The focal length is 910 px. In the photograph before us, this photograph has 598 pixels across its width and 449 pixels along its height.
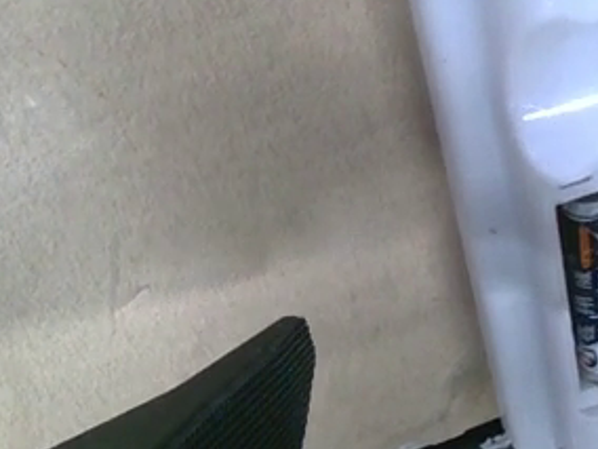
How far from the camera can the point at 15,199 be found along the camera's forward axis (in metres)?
0.155

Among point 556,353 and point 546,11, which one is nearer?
point 546,11

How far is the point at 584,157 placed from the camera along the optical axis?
0.453 feet

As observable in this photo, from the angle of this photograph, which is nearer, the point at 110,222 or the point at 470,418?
the point at 110,222

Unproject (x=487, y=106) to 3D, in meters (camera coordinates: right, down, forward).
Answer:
(0.029, -0.018, 0.135)

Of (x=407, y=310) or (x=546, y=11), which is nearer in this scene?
(x=546, y=11)

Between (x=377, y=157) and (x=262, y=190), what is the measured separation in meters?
0.020

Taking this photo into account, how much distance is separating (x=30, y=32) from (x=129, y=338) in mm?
59

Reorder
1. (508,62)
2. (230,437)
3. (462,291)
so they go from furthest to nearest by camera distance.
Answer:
(462,291), (508,62), (230,437)

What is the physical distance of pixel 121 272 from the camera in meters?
0.166

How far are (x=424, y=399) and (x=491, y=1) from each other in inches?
3.82

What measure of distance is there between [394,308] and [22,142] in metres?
0.071

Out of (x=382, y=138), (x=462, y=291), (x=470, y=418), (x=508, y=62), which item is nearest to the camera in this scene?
(x=508, y=62)

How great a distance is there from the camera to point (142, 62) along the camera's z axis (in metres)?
0.144

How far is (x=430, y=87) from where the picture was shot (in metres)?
0.138

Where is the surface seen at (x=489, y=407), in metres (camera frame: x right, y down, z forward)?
(0.042, 0.040, 0.198)

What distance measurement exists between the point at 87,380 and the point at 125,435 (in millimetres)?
81

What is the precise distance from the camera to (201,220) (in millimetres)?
161

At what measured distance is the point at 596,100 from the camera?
13.2cm

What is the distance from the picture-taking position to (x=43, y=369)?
17.5 centimetres

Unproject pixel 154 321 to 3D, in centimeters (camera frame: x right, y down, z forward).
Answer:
(-2.4, 1.7, 17.2)

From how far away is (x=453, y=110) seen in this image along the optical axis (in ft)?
0.451
